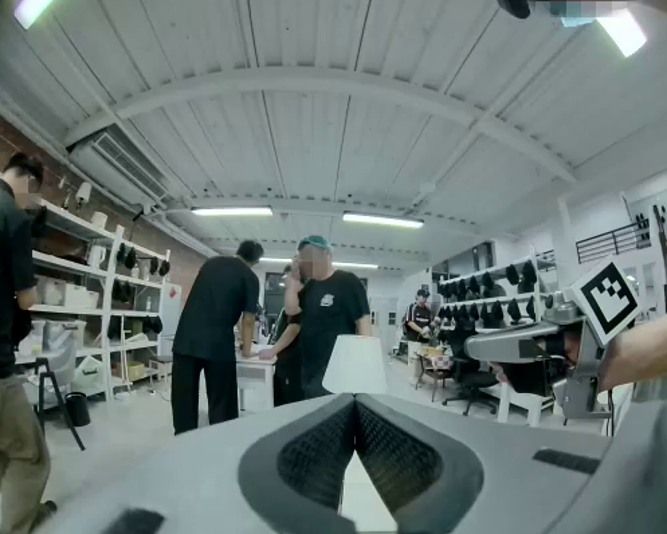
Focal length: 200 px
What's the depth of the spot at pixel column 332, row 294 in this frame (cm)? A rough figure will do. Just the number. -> 109
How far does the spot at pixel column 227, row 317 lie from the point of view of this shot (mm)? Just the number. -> 1227
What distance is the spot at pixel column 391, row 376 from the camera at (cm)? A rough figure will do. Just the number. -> 349
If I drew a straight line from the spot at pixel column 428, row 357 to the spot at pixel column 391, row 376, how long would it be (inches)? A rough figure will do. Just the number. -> 54
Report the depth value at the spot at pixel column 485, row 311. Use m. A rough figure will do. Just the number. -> 2.41
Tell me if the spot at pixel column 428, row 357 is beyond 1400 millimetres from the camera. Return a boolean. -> True
